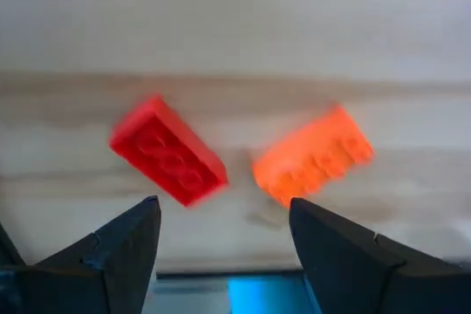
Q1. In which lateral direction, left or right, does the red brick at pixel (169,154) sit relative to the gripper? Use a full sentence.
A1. The lateral correction needed for the red brick at pixel (169,154) is to the left.

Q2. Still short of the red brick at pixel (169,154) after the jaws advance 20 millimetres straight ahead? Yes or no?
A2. yes

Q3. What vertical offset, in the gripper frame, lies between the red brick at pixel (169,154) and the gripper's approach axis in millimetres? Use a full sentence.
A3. The end-effector-frame vertical offset from the gripper line to the red brick at pixel (169,154) comes out to 8 millimetres up.

